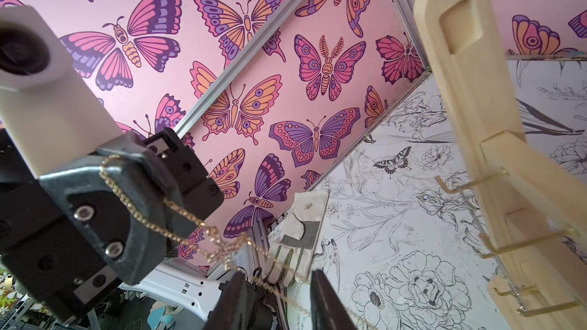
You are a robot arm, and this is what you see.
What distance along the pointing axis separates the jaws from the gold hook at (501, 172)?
Roughly 5.7 cm ahead of the tips.
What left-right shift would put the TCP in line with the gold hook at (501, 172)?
Best guess: 14.0 cm to the right.
